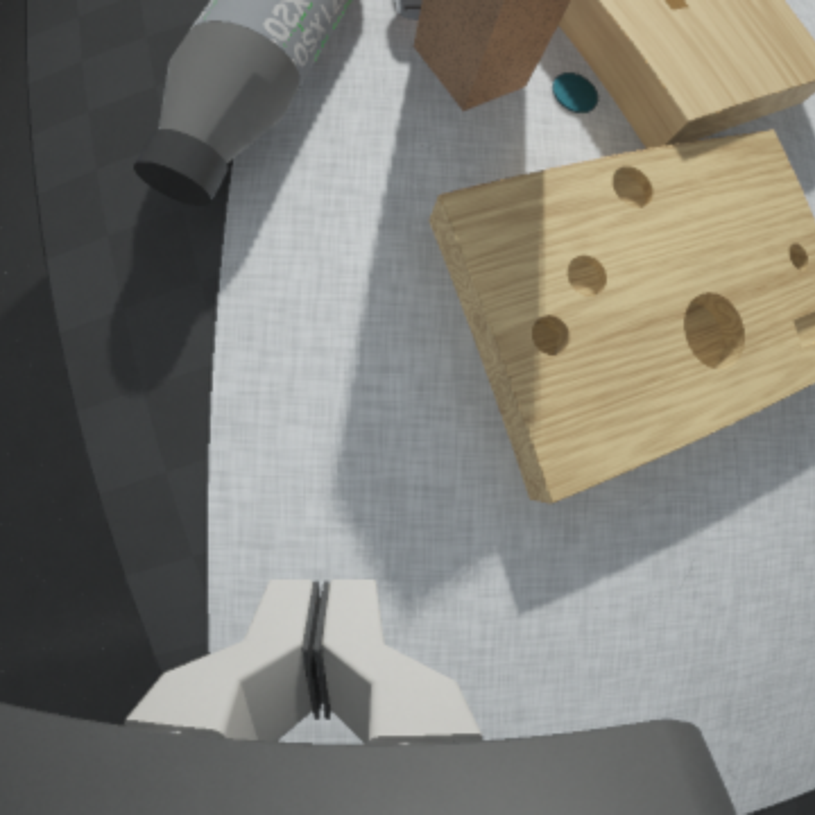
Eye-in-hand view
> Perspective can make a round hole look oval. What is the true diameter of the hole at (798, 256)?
12mm.
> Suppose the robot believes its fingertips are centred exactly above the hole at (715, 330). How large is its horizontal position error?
160mm.
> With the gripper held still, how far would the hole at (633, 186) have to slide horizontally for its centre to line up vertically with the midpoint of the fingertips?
172mm.
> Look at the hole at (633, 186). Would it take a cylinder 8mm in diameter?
Yes.
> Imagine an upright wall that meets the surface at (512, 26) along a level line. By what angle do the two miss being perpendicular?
90°.
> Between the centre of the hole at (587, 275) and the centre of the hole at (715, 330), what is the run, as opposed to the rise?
55mm.
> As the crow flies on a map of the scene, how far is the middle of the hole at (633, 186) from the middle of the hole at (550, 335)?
69mm.
